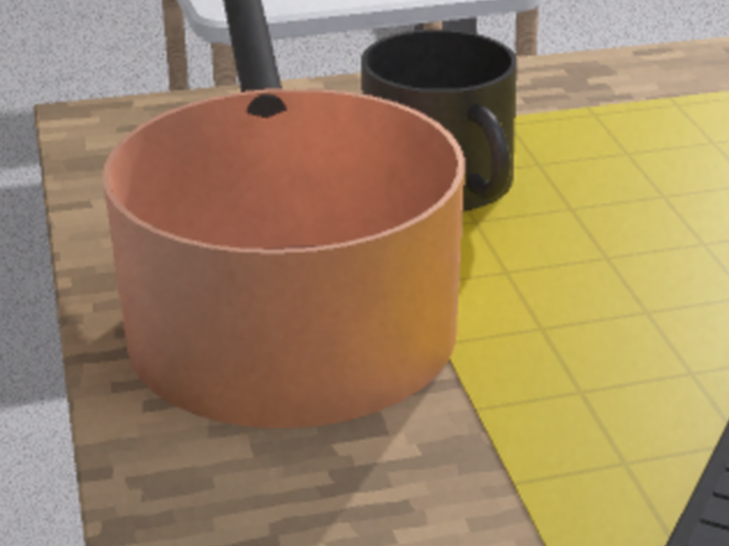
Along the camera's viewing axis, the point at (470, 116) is 88.9 cm out.
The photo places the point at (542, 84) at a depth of 107.7 cm.
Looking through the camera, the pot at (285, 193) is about 87.0 cm away.
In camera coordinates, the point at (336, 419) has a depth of 75.2 cm.
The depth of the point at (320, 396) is 74.2 cm.
